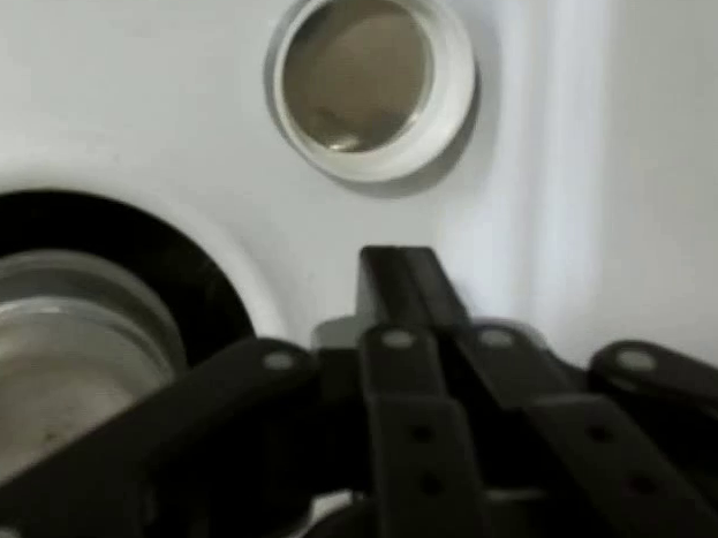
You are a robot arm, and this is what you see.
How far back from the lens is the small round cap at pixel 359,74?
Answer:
about 19 cm
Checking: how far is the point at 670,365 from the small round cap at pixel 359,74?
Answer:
about 9 cm
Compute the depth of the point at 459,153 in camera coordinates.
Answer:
about 20 cm
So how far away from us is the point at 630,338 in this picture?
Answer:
about 20 cm
